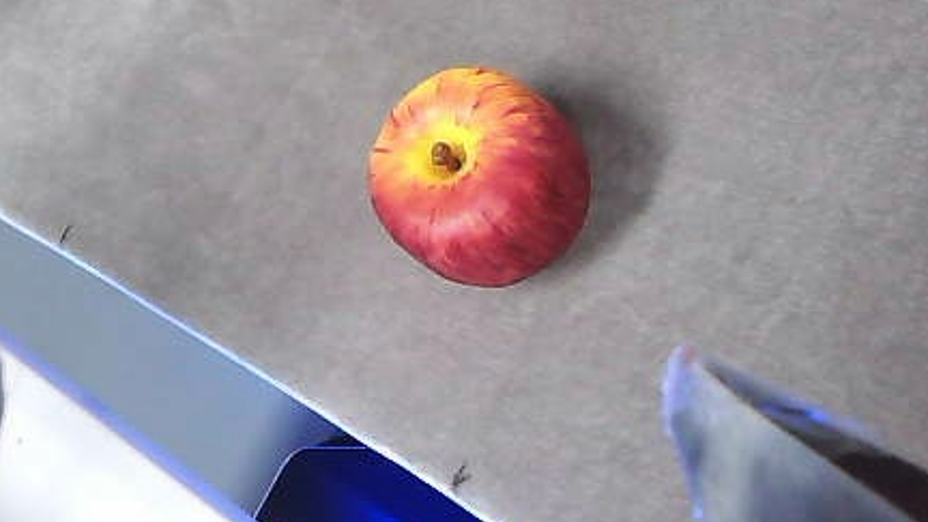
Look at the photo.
How far is it from the fingertips to the apple in cm? Reply in plain English.
The separation between the fingertips and the apple measures 17.2 centimetres.
